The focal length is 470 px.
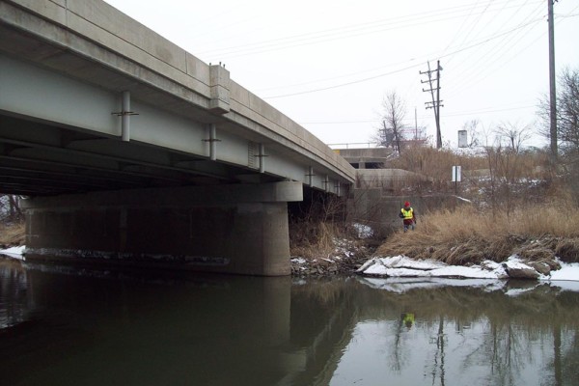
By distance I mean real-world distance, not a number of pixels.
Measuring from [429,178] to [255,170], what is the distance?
1434cm

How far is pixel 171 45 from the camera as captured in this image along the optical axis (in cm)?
858

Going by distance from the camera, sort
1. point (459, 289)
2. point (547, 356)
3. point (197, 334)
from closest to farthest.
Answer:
point (547, 356) → point (197, 334) → point (459, 289)

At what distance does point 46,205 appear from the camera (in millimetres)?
25844

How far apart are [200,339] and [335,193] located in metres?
14.8

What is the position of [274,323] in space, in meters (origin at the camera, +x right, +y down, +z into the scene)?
(-0.33, 2.92, 10.47)

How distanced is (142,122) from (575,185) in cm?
1726

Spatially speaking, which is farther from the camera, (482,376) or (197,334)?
(197,334)

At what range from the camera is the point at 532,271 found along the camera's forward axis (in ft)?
49.8

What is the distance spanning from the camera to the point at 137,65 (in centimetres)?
755

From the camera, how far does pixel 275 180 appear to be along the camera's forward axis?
1716 cm

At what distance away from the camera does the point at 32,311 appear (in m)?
12.1

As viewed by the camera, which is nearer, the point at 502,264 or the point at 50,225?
the point at 502,264

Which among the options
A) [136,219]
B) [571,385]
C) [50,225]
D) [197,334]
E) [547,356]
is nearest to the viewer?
[571,385]

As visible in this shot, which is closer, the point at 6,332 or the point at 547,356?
the point at 547,356

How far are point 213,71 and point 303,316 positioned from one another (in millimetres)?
5952

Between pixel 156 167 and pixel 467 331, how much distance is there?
9368 mm

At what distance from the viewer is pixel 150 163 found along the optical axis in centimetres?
1223

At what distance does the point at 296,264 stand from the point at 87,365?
11393mm

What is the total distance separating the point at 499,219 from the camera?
17625 millimetres

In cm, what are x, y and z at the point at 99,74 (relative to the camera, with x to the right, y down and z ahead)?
(-293, -182, 723)

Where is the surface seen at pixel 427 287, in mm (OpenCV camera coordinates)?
(4343, 2972, 14805)

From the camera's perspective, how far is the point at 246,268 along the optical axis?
57.4ft
